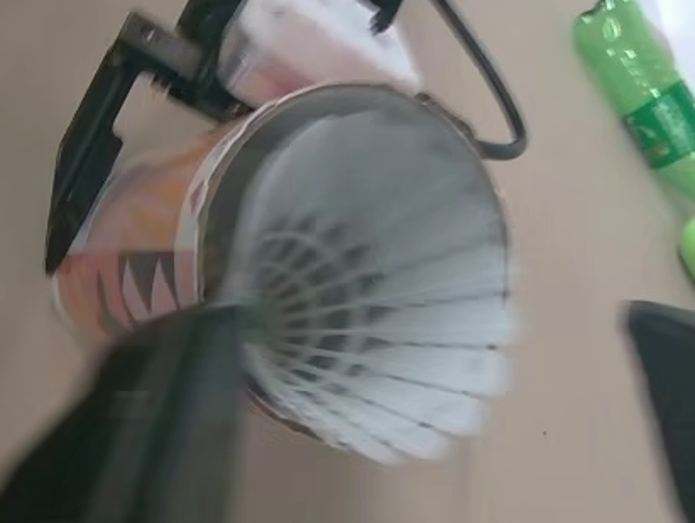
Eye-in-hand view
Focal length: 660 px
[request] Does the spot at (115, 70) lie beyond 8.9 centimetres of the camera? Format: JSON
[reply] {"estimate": true}
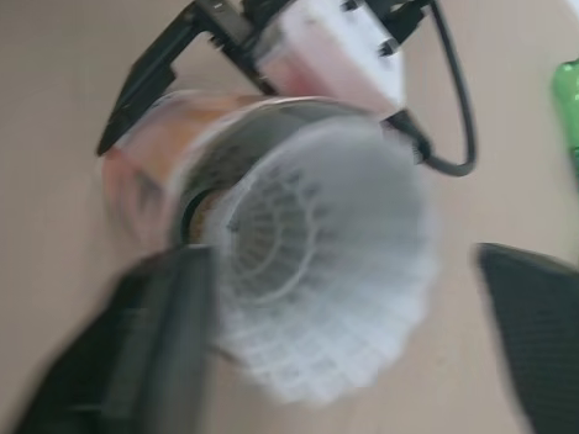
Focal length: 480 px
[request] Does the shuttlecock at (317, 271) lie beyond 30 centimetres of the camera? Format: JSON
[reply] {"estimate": false}
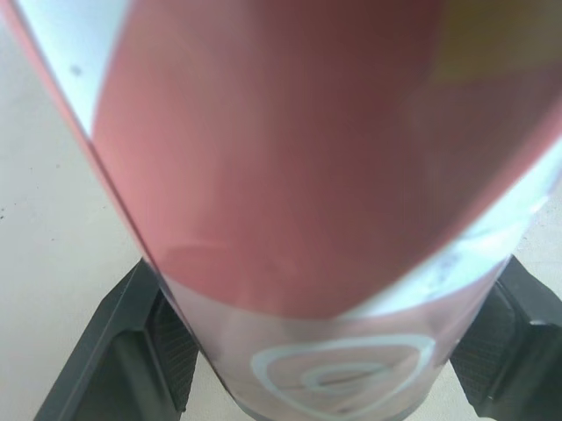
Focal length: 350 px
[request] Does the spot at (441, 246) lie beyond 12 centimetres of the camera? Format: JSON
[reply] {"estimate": false}
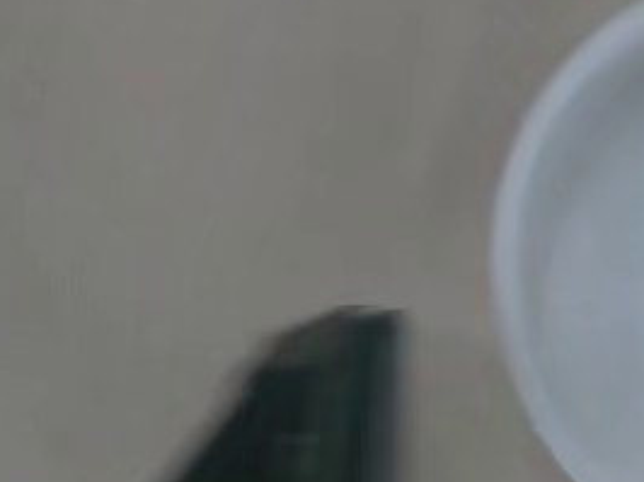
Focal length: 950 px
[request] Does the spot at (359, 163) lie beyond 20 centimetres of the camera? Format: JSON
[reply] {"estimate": false}
